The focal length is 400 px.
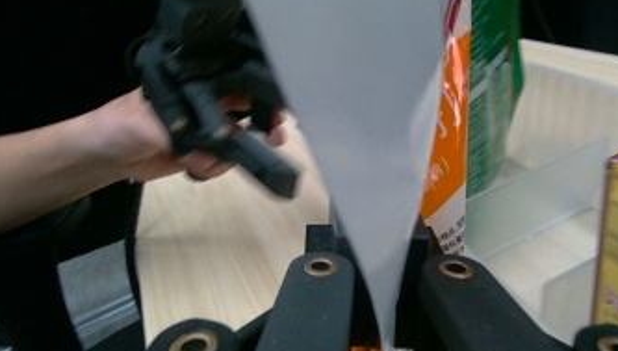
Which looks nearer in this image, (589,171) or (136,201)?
(589,171)

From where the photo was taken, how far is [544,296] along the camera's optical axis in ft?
0.640

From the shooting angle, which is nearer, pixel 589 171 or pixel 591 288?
pixel 591 288

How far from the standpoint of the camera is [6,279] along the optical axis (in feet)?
1.350

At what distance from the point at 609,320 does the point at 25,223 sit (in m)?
0.466

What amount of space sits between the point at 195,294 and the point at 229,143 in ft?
0.581

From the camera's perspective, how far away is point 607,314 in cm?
18.4

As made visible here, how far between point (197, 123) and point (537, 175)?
22.1 cm

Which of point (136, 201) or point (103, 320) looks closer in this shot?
point (136, 201)

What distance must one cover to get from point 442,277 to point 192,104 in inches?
7.44

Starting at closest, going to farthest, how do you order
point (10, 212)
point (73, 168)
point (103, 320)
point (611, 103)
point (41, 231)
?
point (611, 103), point (73, 168), point (10, 212), point (41, 231), point (103, 320)

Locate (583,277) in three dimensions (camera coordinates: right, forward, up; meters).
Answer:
(0.135, 0.193, -0.050)

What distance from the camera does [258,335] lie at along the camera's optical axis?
0.062 metres

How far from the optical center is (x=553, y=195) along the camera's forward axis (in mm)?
277

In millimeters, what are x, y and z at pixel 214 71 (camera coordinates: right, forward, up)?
(-56, 241, 62)

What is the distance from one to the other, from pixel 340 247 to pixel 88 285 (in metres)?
1.552

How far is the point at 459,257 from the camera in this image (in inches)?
2.89

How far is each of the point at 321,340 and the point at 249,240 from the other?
318mm

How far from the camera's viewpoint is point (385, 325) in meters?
0.077

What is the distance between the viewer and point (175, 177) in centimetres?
50.1

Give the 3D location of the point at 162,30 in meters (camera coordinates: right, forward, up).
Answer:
(-0.085, 0.237, 0.085)

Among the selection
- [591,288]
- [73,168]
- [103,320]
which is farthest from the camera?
[103,320]

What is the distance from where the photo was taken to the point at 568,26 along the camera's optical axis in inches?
50.30
